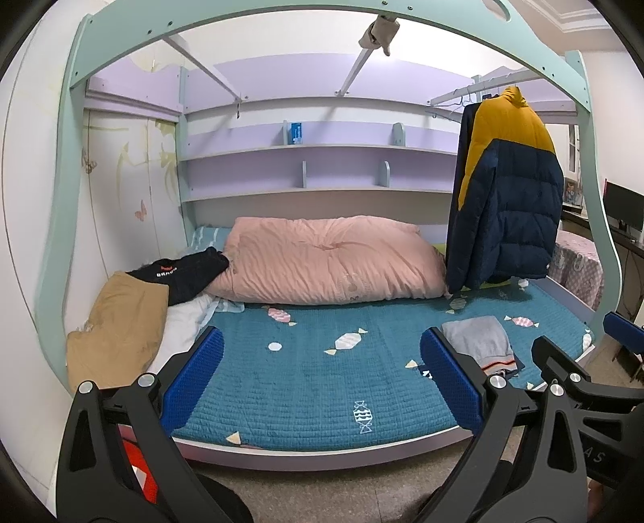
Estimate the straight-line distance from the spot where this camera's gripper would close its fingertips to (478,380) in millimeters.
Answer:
84

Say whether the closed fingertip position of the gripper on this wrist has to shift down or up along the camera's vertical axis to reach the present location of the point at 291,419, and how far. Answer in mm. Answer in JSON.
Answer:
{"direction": "down", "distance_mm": 354}

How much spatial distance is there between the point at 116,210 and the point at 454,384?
3.688 feet

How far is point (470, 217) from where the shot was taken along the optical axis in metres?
0.71

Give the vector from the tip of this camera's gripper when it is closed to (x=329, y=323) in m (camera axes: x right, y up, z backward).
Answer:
(0.026, -0.198, -0.762)

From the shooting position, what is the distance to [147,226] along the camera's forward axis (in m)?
0.97

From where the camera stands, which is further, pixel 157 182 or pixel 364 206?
pixel 364 206

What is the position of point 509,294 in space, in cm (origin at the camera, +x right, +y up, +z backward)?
(92.3, -16.8, -96.4)

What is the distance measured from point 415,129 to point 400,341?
127.0 cm

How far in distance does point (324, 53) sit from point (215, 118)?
2.527 ft

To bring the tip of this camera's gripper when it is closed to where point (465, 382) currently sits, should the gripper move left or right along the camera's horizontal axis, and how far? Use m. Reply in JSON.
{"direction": "right", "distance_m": 0.052}

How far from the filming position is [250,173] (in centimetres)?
135.6

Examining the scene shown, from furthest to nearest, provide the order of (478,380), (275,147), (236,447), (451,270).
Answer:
(275,147)
(451,270)
(236,447)
(478,380)

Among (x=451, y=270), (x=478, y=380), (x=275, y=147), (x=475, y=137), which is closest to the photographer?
(x=478, y=380)

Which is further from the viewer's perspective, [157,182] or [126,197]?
[157,182]

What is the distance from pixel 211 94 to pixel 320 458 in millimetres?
1756

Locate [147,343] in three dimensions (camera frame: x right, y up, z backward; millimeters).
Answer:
(-521, -247, -571)

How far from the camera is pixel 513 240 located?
2.578 feet

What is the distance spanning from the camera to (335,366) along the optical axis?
69.0 centimetres

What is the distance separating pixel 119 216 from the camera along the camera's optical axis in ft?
2.46

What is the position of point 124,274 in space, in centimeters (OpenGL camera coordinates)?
(-72.4, -5.2, -69.2)

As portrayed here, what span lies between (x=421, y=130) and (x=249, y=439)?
5.658ft

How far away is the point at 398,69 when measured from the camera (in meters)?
1.15

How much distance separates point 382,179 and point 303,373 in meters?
1.14

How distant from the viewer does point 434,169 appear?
4.566ft

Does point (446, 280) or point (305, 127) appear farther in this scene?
point (305, 127)

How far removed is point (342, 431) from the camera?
484 millimetres
